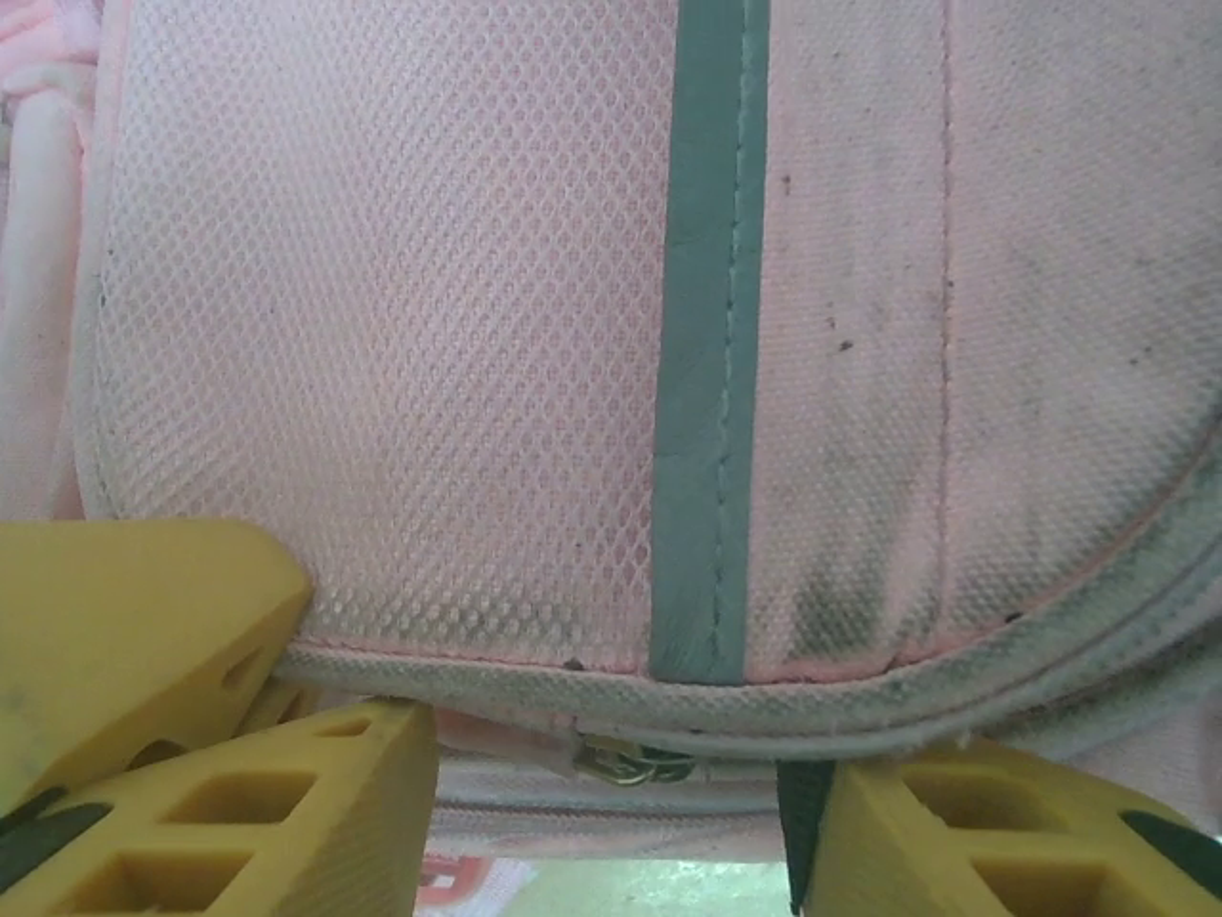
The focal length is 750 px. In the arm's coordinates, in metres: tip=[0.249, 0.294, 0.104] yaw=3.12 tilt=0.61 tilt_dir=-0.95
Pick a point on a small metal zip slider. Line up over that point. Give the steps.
Small metal zip slider: pixel (640, 757)
Spot straight below the gripper: (622, 740)
Gap right in the picture ≈ 0.006 m
Gap up in the picture ≈ 0.002 m
Picture right, in the arm's axes = (cos(yaw), sin(yaw)) = (cos(3.12), sin(3.12)) = (-1.000, 0.022)
Picture up, in the arm's axes = (-sin(yaw), cos(yaw)) = (-0.022, -1.000)
Move = gap right × picture right + gap up × picture up = 0.006 × (-1.000, 0.022) + 0.002 × (-0.022, -1.000) = (-0.006, -0.002) m
Target = tip + move = (0.249, 0.294) + (-0.006, -0.002) = (0.243, 0.292) m
Length of the move = √((-0.006)² + (-0.002)²) = 0.006 m
Lined up to begin with (within 0.02 m)? 0.006 < 0.02, so yes
